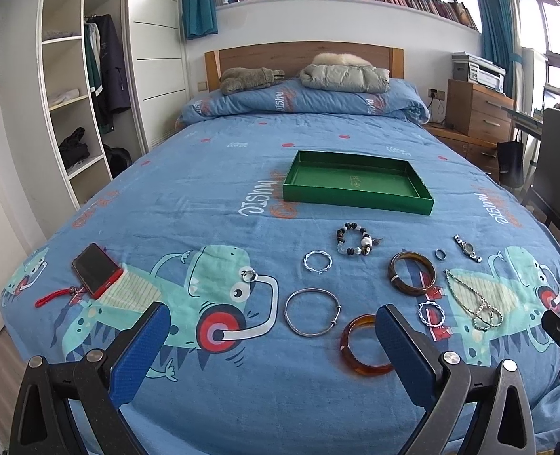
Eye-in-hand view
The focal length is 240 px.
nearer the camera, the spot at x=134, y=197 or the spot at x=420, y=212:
The spot at x=420, y=212.
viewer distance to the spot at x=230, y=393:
20.4 centimetres.
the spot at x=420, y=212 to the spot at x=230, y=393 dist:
43.6 centimetres.
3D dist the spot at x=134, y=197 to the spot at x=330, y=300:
55.8 centimetres.
